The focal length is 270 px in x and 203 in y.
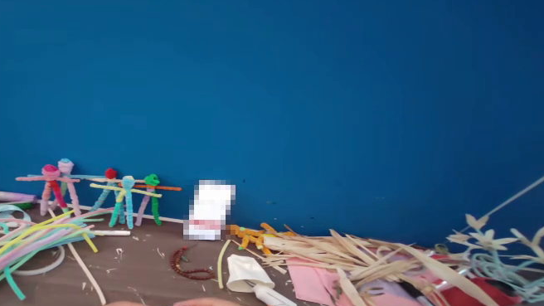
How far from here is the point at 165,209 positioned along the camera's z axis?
48.0 cm

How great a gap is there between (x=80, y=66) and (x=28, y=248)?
131.0 cm

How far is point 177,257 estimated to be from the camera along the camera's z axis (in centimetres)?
40.6

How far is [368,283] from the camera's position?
0.528m

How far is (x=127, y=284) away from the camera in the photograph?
30.8 cm

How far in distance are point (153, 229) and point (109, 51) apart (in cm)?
118.5

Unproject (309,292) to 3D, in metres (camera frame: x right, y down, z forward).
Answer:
(0.073, 0.313, 0.437)

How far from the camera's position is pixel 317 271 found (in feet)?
1.663

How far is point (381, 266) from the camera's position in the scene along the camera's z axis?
1.843 feet

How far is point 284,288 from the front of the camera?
432mm

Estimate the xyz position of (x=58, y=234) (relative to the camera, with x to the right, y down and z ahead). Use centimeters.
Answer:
(-31.8, 15.5, 31.8)

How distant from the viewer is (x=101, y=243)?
0.369m

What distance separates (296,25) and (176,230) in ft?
3.124

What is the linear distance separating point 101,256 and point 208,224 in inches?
9.01

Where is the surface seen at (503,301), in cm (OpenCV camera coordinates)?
(36.7, 32.4, 50.0)

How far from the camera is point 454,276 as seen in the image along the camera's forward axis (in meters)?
0.552
